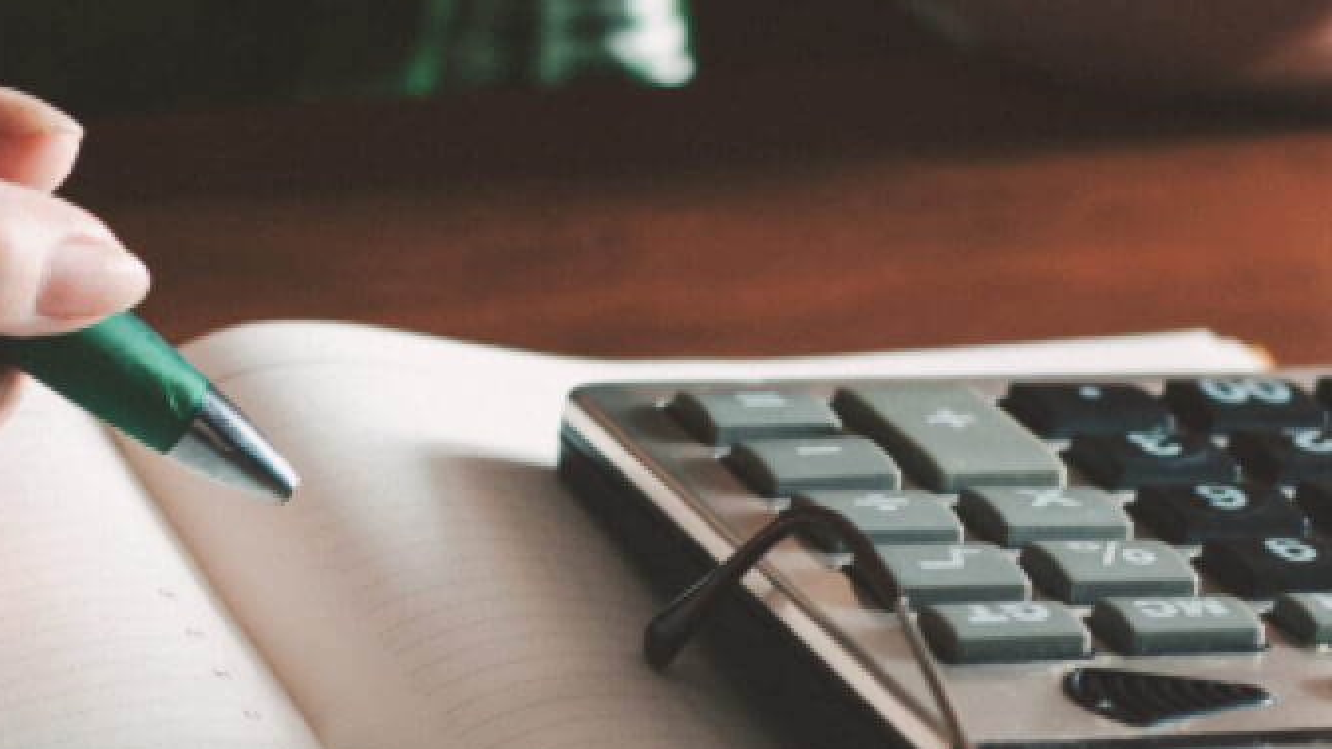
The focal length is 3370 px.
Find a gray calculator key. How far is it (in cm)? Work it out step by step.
Pixel: (949, 435)
Opposite edges: (836, 400), (1064, 471)
Size in pixels = √((1064 − 836)² + (471 − 400)²) = 239 px
Physical size ≈ 3.1 cm
Distance from the camera = focal length × physical size ÷ size in pixels = 3370 × 3.1 ÷ 239 = 43.7 cm
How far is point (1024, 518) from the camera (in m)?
0.410
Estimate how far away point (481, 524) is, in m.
0.434
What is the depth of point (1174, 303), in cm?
56.7
